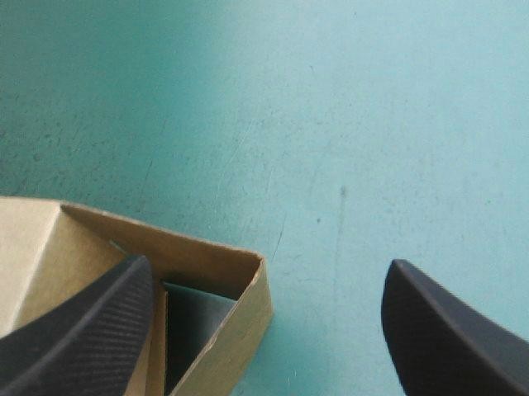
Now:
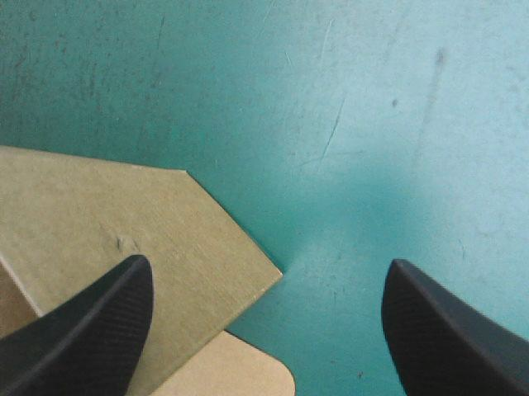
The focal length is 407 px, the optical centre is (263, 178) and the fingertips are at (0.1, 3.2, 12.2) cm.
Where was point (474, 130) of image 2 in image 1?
[371, 238]
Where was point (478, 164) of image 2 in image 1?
[376, 261]
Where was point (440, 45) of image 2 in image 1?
[342, 184]
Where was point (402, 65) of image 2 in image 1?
[321, 196]
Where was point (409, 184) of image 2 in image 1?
[334, 278]
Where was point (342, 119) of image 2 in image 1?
[285, 232]
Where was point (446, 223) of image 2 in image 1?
[362, 306]
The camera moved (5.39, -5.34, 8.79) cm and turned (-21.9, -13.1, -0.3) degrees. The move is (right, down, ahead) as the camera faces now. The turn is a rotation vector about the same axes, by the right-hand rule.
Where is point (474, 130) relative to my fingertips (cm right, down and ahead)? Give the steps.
In image 1: (371, 238)
Lens distortion: small
Without the rotation = (371, 238) rotated by (21.9, 13.1, 0.3) degrees = (483, 79)
Disparity in y = 79 − 130 = -51 px
Pixels from centre = 79 − 178 = -99 px
Depth = (focal length × move down − pixels from centre × move ahead) ÷ disparity = (407 × (-5.34) − (-99) × 8.79) ÷ (-51) = (-2173.38 − (-870.21)) ÷ (-51) = -1303.17 ÷ (-51) = 25.6 cm
Right of the camera = (x − centre x) × depth ÷ focal length = (474 − 263) × 25.6 ÷ 407 = 13.3 cm
Down from the camera = (y − centre y) × depth ÷ focal length = (130 − 178) × 25.6 ÷ 407 = -3.0 cm
From the fingertips = (right, down, depth) − fingertips = (13.3, -3.0, 25.6) − (0.1, 3.2, 12.2) = (13.2, -6.2, 13.4) cm
Between the fingers? no
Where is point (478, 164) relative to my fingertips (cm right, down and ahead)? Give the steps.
In image 1: (376, 261)
Lens distortion: small
Without the rotation = (376, 261) rotated by (21.9, 13.1, 0.3) degrees = (485, 104)
Disparity in y = 104 − 164 = -60 px
Pixels from centre = 104 − 178 = -74 px
Depth = (focal length × move down − pixels from centre × move ahead) ÷ disparity = (407 × (-5.34) − (-74) × 8.79) ÷ (-60) = (-2173.38 − (-650.46)) ÷ (-60) = -1522.92 ÷ (-60) = 25.4 cm
Right of the camera ≈ 13.3 cm
Down from the camera ≈ -0.9 cm
From the fingertips = (right, down, depth) − fingertips = (13.3, -0.9, 25.4) − (0.1, 3.2, 12.2) = (13.2, -4.1, 13.2) cm
Between the fingers? no
